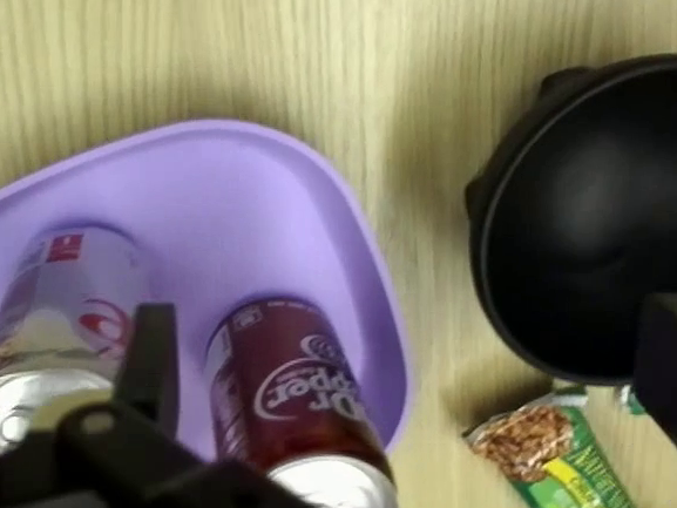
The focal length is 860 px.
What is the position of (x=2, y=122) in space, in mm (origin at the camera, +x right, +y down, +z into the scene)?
(-123, -48, 304)

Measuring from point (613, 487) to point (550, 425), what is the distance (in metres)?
0.052

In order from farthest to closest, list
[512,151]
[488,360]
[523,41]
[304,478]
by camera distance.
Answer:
1. [488,360]
2. [523,41]
3. [512,151]
4. [304,478]

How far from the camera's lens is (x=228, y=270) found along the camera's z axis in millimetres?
342

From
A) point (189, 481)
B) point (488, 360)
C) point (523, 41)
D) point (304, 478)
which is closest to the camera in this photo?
point (189, 481)

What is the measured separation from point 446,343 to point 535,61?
0.408 ft

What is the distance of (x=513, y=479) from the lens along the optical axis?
402mm

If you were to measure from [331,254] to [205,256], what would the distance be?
5.1 cm

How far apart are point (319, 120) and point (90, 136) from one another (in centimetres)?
8.7

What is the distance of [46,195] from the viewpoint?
0.313 meters

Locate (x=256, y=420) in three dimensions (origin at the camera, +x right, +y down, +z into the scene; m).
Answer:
(-0.027, 0.054, 0.279)

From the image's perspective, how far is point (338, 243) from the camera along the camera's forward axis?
34.6cm

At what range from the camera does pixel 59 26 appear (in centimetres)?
29.6

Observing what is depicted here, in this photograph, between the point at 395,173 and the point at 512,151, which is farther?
the point at 395,173

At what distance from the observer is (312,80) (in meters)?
0.321

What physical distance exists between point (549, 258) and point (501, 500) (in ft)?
0.445

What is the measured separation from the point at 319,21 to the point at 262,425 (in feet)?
0.478

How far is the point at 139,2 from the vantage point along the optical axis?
29.9 cm

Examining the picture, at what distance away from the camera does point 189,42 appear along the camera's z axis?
0.308m

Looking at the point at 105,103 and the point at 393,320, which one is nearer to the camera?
the point at 105,103

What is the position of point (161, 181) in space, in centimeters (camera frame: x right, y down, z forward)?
(-6.7, -2.8, 32.1)

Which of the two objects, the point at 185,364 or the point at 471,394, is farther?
the point at 471,394

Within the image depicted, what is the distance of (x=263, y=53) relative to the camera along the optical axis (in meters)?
0.314
